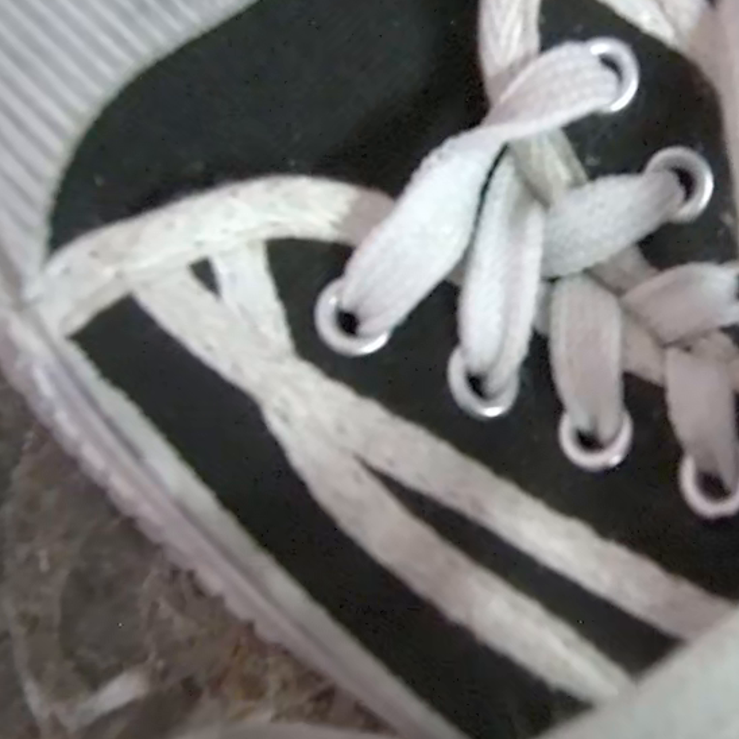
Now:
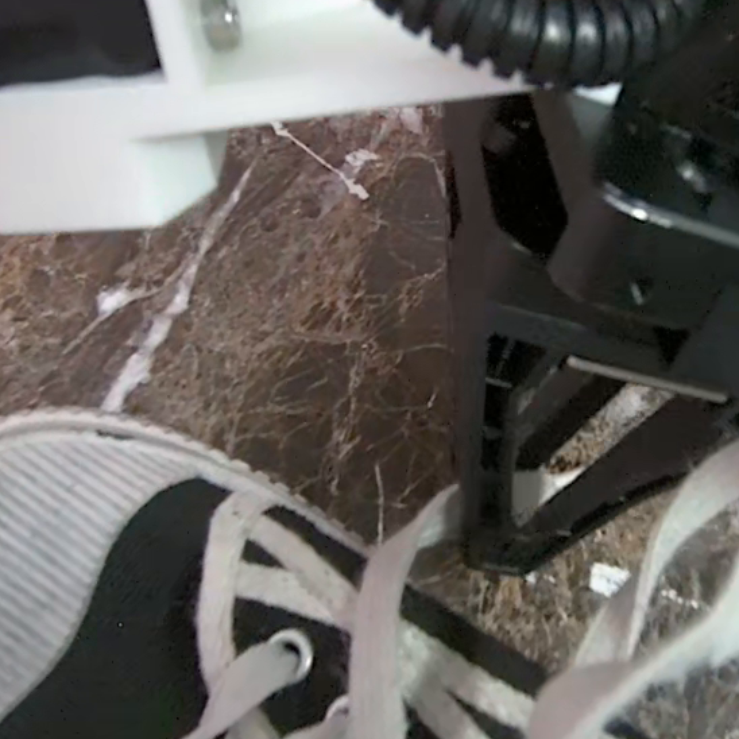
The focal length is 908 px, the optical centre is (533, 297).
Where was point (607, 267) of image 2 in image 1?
moved
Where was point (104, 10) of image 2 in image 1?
moved
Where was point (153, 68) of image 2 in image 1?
moved
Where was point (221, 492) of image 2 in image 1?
out of view
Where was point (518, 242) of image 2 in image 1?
moved
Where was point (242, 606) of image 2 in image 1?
out of view
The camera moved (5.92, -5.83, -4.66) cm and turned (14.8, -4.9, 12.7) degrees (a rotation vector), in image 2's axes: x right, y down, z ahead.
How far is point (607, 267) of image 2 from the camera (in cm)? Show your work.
In image 1: it moved, so can't triangulate
Depth: about 10.3 cm
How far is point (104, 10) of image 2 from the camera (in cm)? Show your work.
In image 1: it moved, so can't triangulate
Depth: about 10.6 cm
